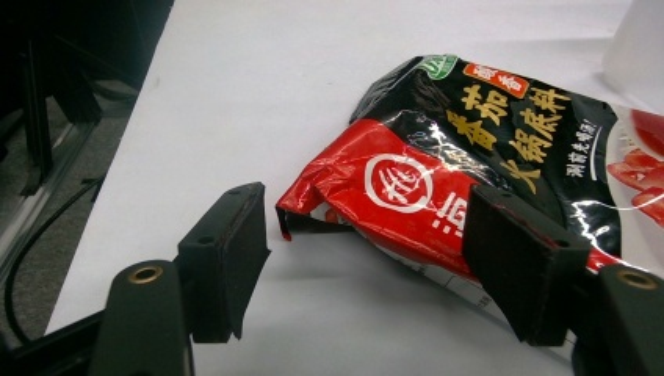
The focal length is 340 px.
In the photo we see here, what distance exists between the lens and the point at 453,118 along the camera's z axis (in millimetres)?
146

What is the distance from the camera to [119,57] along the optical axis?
1.149m

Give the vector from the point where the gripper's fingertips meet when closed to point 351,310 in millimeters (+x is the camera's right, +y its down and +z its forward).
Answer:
(-3, 36, 4)

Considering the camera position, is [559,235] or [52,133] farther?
[52,133]

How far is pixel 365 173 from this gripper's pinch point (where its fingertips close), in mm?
14

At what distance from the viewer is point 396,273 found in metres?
0.127

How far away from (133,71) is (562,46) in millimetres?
1293

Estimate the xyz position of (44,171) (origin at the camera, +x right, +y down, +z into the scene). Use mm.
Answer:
(-822, -46, 965)

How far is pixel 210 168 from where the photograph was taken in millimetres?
163

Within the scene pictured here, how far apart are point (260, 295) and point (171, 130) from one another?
0.110 meters

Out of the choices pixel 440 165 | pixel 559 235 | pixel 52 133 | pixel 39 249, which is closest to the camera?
pixel 559 235

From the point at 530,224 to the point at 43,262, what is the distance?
1.029 metres

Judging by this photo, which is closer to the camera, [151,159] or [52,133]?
[151,159]

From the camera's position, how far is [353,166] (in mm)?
121

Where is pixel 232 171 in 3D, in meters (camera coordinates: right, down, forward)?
(-0.047, -0.008, 0.162)

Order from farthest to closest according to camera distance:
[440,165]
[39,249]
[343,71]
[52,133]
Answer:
[52,133], [39,249], [343,71], [440,165]

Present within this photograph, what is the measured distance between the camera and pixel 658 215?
0.117 metres

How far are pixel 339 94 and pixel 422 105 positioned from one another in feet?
0.244

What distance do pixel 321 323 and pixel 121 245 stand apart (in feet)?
0.275

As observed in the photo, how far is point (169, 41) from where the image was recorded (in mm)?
253

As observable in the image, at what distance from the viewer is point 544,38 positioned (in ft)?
0.899

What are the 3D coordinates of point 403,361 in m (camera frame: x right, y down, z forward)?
(0.023, 0.055, 0.106)

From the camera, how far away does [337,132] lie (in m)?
0.185

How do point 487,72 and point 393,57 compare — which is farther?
point 393,57

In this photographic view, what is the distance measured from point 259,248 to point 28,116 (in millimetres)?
1262

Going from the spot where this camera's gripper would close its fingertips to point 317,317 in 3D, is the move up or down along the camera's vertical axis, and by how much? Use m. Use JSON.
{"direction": "down", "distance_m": 0.037}

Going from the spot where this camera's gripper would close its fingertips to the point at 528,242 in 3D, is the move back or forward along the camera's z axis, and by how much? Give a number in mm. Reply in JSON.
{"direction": "back", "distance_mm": 50}
